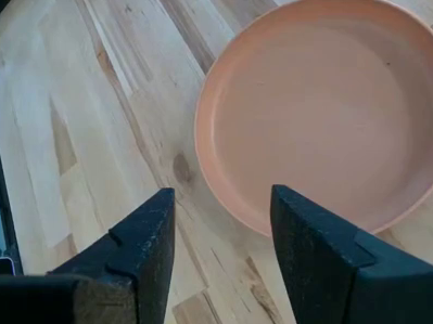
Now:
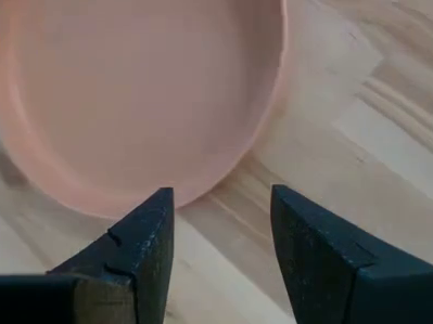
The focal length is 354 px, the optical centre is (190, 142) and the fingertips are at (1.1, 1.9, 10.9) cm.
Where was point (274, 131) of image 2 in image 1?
[417, 219]
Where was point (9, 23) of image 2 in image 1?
[227, 71]
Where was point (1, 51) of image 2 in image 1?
[211, 89]
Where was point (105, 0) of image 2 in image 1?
[305, 77]
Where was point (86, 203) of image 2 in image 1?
[243, 216]
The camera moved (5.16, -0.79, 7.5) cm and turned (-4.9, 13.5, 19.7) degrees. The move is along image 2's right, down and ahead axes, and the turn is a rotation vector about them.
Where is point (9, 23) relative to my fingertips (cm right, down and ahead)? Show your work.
Same point in image 1: (227, 71)
Lens distortion: small
With the camera's turn undone = (227, 71) rotated by (4.9, -13.5, -19.7) degrees = (112, 44)
Shift in x = 112 - 9 = 103 px
Pixels from centre = 112 - 190 = -78 px
Depth = (focal length * move right - pixels from centre * move ahead) / shift = (354 * 5.16 - (-78) * 7.5) / 103 = (1826.64 - (-585)) / 103 = 2411.64 / 103 = 23.4 cm
Right of the camera ~ -12.1 cm
Down from the camera ~ -8.0 cm
From the fingertips = (right, down, depth) - fingertips = (-12.1, -8.0, 23.4) - (1.1, 1.9, 10.9) = (-13.2, -9.9, 12.5) cm
If I closed now, would that point be between the fingertips? no
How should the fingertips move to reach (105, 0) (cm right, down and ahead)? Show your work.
Same point in image 1: (305, 77)
Lens distortion: small
With the camera's turn undone = (305, 77) rotated by (4.9, -13.5, -19.7) degrees = (188, 28)
Shift in x = 188 - 105 = 83 px
Pixels from centre = 188 - 190 = -2 px
Depth = (focal length * move right - pixels from centre * move ahead) / shift = (354 * 5.16 - (-2) * 7.5) / 83 = (1826.64 - (-15)) / 83 = 1841.64 / 83 = 22.2 cm
Right of the camera = (x - centre x) * depth / focal length = (105 - 190) * 22.2 / 354 = -5.3 cm
Down from the camera = (y - centre y) * depth / focal length = (0 - 142) * 22.2 / 354 = -8.9 cm
From the fingertips = (right, down, depth) - fingertips = (-5.3, -8.9, 22.2) - (1.1, 1.9, 10.9) = (-6.4, -10.8, 11.3) cm
If I closed now, would that point be between the fingertips? no
